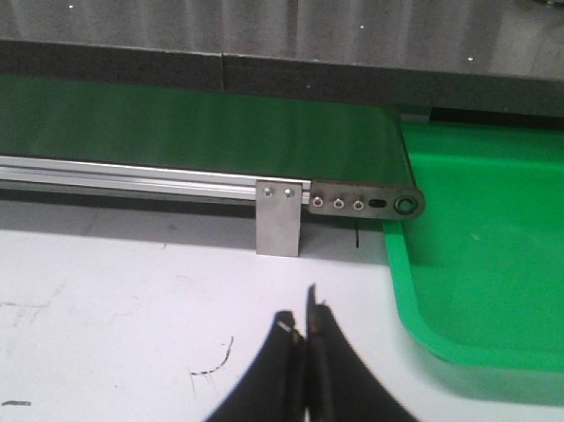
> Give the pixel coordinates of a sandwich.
I don't see the sandwich anywhere in the frame.
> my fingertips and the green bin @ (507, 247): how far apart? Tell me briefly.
That's about 32.3cm.
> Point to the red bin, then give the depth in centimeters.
I can't see the red bin here.
